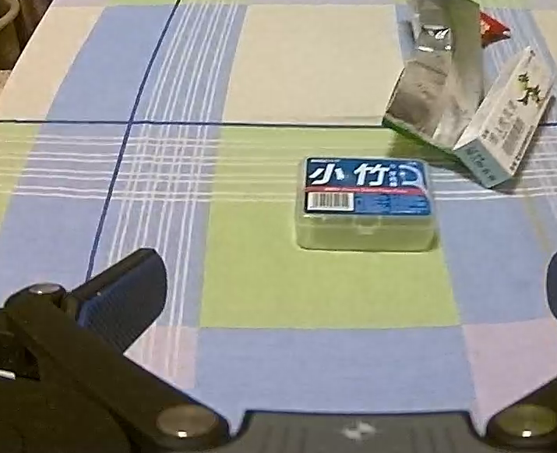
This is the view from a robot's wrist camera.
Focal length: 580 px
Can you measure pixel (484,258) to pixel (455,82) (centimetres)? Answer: roughly 13.8 cm
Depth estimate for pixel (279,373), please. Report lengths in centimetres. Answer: Pixel (279,373) sits about 31.1 cm away.
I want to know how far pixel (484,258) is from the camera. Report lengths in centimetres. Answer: 35.2 cm, roughly.
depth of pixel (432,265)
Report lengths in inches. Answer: The camera is 13.8 in from pixel (432,265).
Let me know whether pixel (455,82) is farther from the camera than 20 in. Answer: no
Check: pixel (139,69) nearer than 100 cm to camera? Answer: yes
